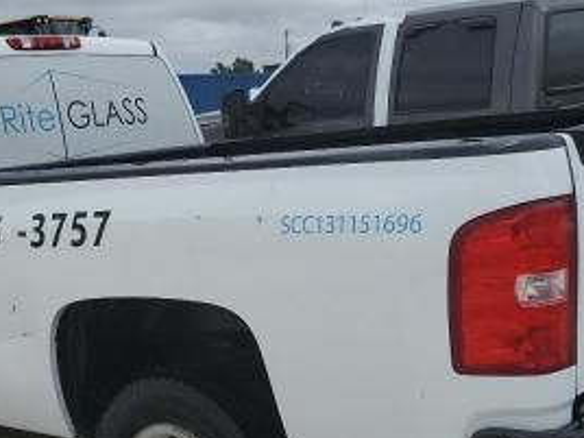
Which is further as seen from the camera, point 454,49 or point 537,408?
point 454,49

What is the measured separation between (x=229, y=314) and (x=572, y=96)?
511cm

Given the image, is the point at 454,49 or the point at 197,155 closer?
the point at 197,155

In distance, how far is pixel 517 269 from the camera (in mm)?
2946

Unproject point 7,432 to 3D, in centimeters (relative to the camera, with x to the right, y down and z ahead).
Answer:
(-146, 109, 609)

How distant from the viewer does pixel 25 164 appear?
17.0ft

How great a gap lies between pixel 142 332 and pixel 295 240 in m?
0.90

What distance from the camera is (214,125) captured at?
12.0 metres

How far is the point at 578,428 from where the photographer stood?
3065mm

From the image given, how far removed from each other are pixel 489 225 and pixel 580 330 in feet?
1.26

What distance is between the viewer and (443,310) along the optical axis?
9.92 feet

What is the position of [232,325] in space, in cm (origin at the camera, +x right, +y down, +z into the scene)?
(-18, 32, 358)

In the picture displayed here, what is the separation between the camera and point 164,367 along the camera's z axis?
3.90m

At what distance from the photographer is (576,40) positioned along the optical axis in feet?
27.1

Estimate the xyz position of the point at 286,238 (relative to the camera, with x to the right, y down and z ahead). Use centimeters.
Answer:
(-2, 5, 328)

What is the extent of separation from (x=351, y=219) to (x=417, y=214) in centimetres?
19

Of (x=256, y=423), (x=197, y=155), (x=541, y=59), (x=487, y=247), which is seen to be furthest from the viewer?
(x=541, y=59)

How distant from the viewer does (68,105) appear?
5411 mm

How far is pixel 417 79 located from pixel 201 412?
5059 millimetres

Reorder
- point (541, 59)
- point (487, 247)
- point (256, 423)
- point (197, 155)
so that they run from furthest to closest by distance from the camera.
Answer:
point (541, 59), point (197, 155), point (256, 423), point (487, 247)

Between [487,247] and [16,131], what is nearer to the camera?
[487,247]

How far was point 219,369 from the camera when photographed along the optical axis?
378 centimetres

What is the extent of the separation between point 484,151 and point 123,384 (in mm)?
1713
